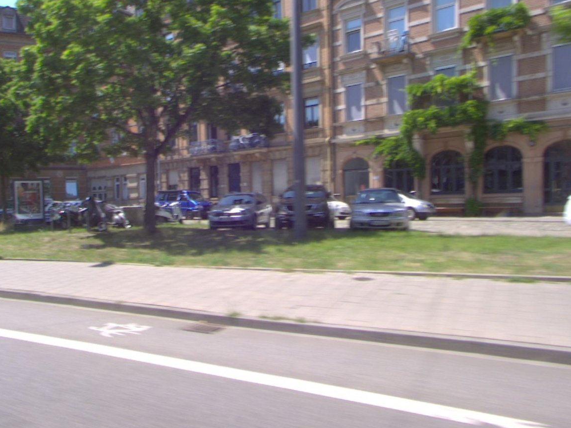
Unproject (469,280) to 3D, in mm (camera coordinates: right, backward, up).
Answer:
(2888, -8065, -1017)

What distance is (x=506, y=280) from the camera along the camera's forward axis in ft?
25.7

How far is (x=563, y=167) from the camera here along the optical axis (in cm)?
2351

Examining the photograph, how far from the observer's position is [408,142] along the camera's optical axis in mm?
26463

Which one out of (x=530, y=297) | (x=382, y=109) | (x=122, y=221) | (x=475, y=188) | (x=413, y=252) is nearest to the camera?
(x=530, y=297)

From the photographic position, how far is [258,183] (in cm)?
3342

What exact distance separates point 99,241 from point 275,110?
7.21 m

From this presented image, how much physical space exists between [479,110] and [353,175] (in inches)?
349

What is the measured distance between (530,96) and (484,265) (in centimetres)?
1810

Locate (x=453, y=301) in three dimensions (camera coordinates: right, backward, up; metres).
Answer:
(2.25, -6.82, -1.13)

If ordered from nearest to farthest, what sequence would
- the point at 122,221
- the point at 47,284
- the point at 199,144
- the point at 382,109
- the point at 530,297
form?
1. the point at 530,297
2. the point at 47,284
3. the point at 122,221
4. the point at 382,109
5. the point at 199,144

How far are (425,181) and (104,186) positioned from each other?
1170 inches

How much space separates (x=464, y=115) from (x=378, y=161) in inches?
213

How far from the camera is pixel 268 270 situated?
952 centimetres

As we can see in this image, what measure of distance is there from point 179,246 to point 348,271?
5.91 m

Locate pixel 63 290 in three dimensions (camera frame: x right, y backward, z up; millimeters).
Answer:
(-3902, -8209, -1296)

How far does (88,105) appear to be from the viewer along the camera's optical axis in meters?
14.2

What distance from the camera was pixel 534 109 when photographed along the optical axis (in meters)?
23.8

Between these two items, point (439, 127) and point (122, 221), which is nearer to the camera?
point (122, 221)

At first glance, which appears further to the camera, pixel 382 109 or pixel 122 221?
pixel 382 109

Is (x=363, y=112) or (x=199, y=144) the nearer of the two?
(x=363, y=112)

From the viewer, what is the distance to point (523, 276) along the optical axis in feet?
26.1

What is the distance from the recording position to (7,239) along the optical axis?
17986 millimetres
